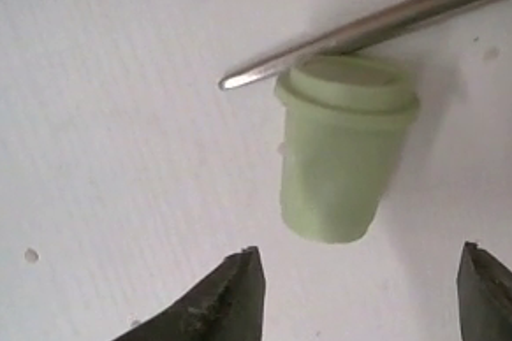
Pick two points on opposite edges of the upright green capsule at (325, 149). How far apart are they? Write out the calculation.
True size ≈ 3.1 cm
Opposite edges: (281, 151), (402, 146)
Apparent size = sqrt((402 - 281)^2 + (151 - 146)^2) = 121 px
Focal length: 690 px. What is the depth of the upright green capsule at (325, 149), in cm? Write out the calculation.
Distance from the camera = focal length * true size / apparent size = 690 * 3.1 / 121 = 17.7 cm
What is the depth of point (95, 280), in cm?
21.1
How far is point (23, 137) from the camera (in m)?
0.20
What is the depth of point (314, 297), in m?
0.20
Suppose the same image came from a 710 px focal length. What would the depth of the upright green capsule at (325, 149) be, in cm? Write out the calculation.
Distance from the camera = focal length * true size / apparent size = 710 * 3.1 / 121 = 18.2 cm
